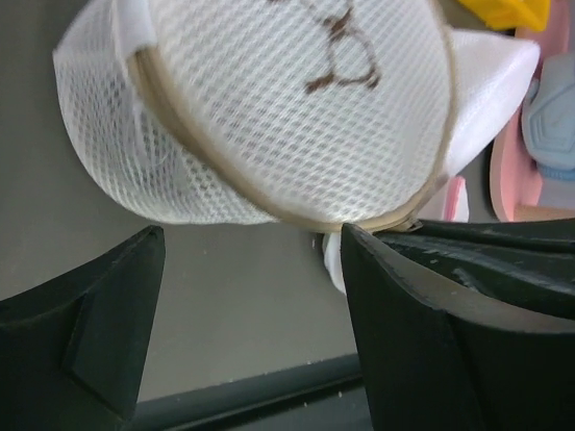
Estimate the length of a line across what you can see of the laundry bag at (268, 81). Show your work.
Real span ~ 21.2 cm
Edge pixels: (57, 81), (455, 81)
Span in pixels = 455 - 57 = 398 px
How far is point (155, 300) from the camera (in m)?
0.134
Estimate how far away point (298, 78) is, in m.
0.152
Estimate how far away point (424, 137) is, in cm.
18.8
